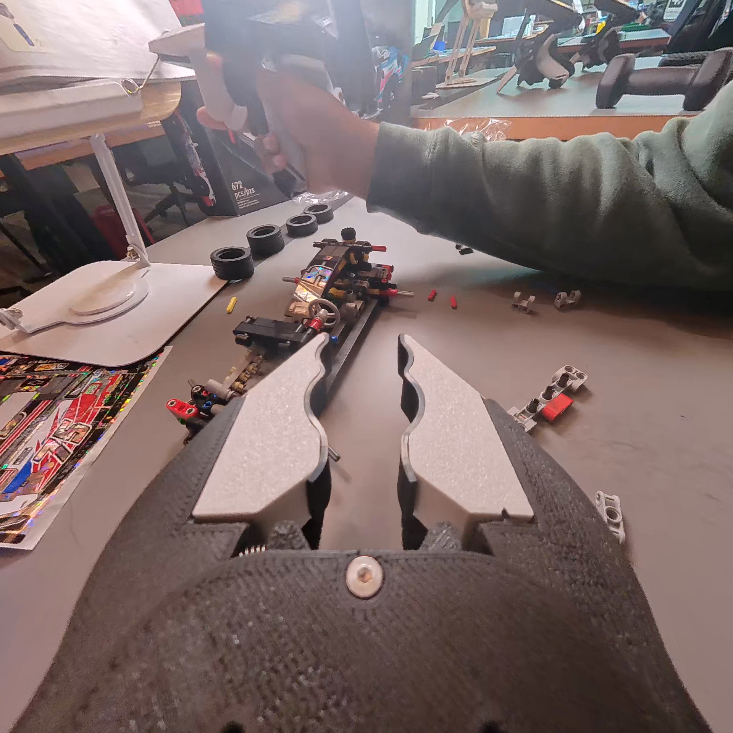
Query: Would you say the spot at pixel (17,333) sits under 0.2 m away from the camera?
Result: No.
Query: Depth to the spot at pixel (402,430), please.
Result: 0.198 m.
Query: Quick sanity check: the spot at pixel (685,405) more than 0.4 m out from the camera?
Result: No.
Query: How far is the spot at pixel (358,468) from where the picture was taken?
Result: 0.183 m.
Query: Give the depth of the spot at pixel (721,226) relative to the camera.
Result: 0.219 m.
